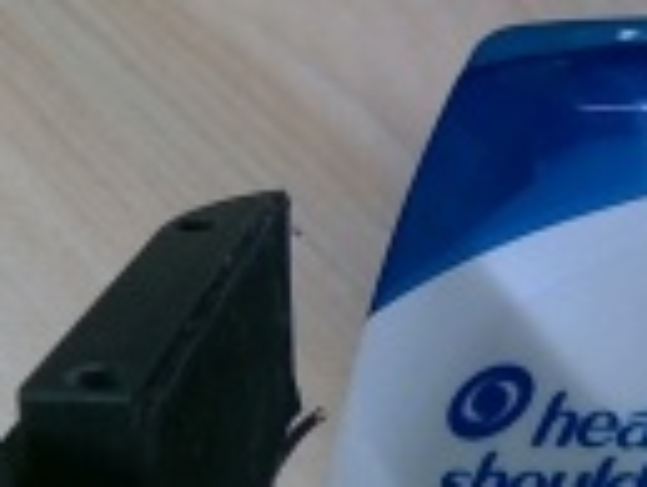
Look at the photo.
the spot at pixel <193, 22> vs the spot at pixel <614, 449> closest ... the spot at pixel <614, 449>
distance camera to the spot at pixel <42, 288> ... 17.0 cm
the spot at pixel <579, 479>–the spot at pixel <193, 22> distance ... 10.0 cm
deeper of the spot at pixel <619, 213> and the spot at pixel <308, 484> ... the spot at pixel <308, 484>
the spot at pixel <559, 434> distance to camera ... 11.3 cm
the spot at pixel <579, 479> camera depth ... 11.1 cm
